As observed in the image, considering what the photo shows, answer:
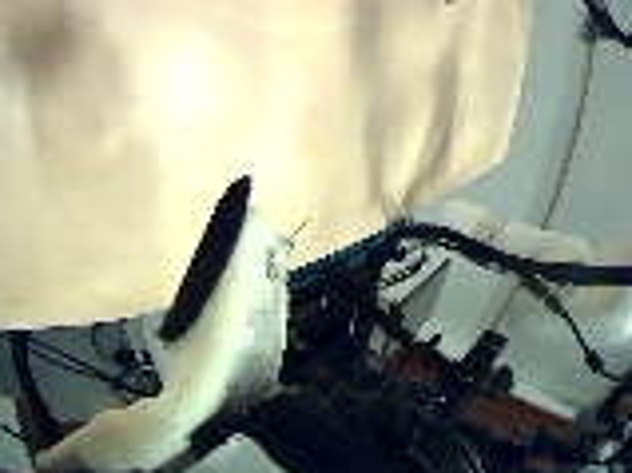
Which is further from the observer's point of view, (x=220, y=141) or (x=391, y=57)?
(x=391, y=57)

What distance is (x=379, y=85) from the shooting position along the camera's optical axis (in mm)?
281

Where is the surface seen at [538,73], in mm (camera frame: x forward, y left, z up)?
(876, -877, 513)

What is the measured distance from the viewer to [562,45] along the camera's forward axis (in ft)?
2.487

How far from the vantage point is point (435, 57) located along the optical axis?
1.049 feet

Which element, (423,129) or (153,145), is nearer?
(153,145)

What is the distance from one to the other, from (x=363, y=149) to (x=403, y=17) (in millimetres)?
152

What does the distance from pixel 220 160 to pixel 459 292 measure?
1.631 m

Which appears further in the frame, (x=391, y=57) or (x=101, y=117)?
(x=391, y=57)

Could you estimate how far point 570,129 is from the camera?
89.6cm

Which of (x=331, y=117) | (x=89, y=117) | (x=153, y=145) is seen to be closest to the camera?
(x=89, y=117)

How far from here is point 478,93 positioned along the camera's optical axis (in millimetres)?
459

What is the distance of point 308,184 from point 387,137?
11.7 cm

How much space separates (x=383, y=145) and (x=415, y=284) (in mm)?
1099

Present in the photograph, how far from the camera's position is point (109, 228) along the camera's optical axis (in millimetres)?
201

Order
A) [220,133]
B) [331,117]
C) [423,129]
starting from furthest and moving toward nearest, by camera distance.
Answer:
[423,129]
[331,117]
[220,133]

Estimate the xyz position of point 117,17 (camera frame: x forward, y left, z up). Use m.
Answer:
(0.120, 0.118, 0.107)

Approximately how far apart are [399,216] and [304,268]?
15.5cm

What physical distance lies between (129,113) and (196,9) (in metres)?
0.079

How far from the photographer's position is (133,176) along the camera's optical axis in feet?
0.617

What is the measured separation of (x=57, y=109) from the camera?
134mm

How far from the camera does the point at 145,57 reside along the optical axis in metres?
0.144

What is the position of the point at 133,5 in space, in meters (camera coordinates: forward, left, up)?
(0.120, 0.110, 0.116)
